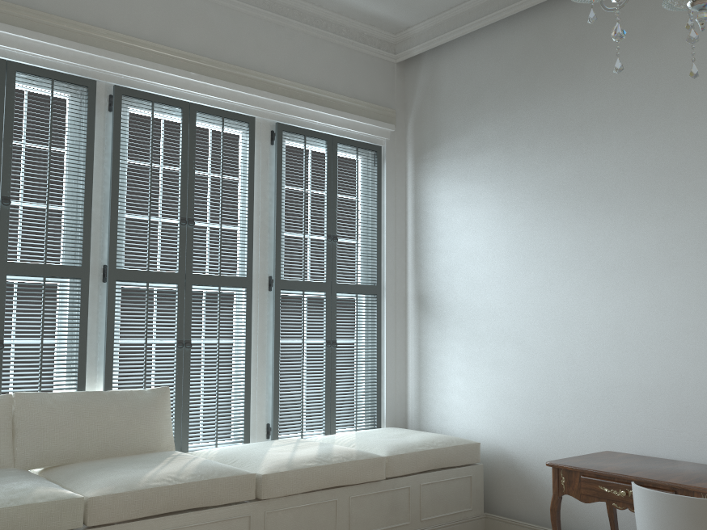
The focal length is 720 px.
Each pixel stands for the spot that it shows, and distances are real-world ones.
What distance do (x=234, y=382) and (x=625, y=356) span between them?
2.12 m

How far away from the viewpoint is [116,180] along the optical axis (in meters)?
3.70

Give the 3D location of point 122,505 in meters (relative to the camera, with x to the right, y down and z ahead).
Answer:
(-0.92, 0.96, 2.83)

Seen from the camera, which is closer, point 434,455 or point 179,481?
point 179,481

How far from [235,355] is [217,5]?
206 centimetres

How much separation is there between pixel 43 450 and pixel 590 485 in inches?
96.3

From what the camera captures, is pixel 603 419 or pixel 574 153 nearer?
pixel 603 419

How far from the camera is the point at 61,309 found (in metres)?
3.48

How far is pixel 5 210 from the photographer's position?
11.0ft

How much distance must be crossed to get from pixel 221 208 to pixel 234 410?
3.77 feet

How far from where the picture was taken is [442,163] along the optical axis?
190 inches

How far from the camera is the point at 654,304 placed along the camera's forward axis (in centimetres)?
363

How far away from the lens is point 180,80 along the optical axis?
4.00 m

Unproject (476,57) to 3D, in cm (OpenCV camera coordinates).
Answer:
(79, -134, 465)

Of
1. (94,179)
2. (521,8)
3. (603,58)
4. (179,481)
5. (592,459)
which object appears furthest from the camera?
(521,8)

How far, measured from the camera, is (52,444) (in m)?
3.25

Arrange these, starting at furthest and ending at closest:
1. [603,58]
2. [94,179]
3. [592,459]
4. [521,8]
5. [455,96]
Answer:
[455,96], [521,8], [603,58], [94,179], [592,459]

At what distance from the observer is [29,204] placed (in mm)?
3489

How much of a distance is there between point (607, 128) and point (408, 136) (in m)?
1.54

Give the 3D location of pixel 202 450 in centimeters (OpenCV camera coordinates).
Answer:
(-81, 99, 380)

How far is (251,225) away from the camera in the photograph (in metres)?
4.21

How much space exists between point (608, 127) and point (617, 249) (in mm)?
666

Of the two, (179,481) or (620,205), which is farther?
(620,205)
